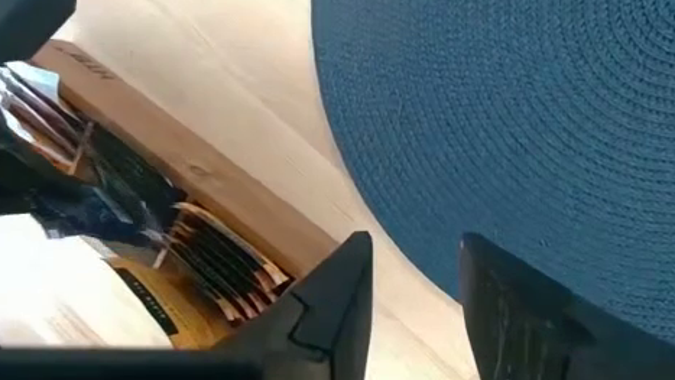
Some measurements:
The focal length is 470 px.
**How far away from the viewer does the point at <198, 330> sit? Reply in plain English.**
Approximately 22.6 centimetres.

**The point at <207, 135> — depth? Reply in plain English.**
The camera is 30.6 centimetres from the point at <207, 135>.

**What's the range from the camera to the point at <435, 74>? Reply in plain English.**
It's roughly 24.5 centimetres from the lens.

**Guess how far the point at <253, 295> is from the lens. Reply in plain English.**
The point at <253, 295> sits about 23.4 centimetres away.

**Work out which of the point at <106, 217> and the point at <594, 161> is closer to the camera. Reply in plain English.**
the point at <594, 161>

**depth of the point at <211, 312>
Reply in plain English.**
About 23.9 centimetres.

**How distant is the point at <207, 135> from the point at <594, 161>? Reply in plain English.**
Approximately 22.8 centimetres.

